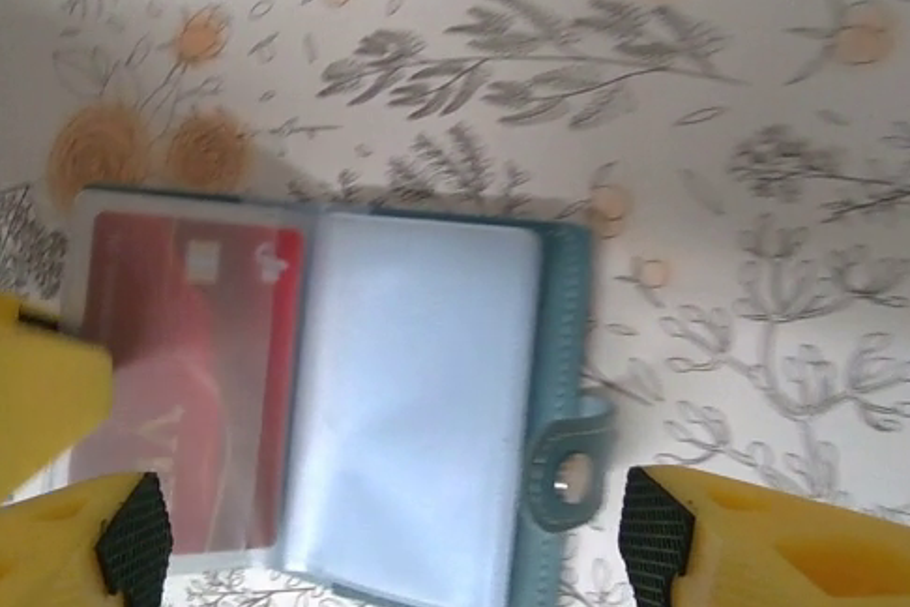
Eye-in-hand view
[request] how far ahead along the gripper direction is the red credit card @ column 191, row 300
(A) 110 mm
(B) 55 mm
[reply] (A)
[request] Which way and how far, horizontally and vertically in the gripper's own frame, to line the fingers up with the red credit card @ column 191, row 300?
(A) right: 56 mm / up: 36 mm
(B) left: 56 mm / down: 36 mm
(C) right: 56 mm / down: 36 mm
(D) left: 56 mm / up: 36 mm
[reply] (B)
